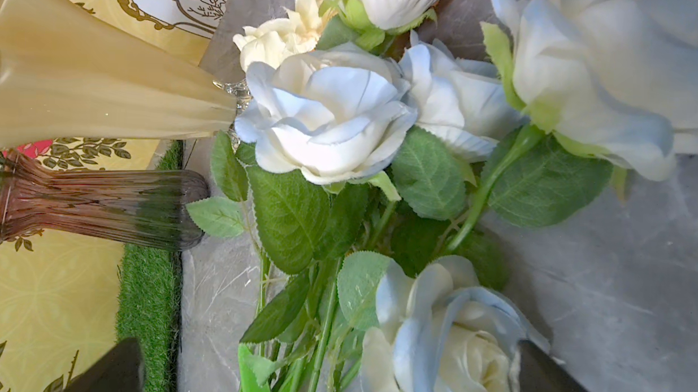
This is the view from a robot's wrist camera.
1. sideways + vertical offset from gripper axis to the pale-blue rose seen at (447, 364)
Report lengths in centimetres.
Right by 4.9 centimetres, down by 5.3 centimetres
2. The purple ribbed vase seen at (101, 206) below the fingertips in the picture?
No
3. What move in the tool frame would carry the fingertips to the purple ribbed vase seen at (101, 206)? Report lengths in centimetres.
Left by 25.7 centimetres, down by 17.3 centimetres, forward by 30.0 centimetres
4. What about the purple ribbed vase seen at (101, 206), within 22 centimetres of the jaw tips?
No
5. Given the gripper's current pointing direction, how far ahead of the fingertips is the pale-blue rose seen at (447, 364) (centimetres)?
3.6 centimetres
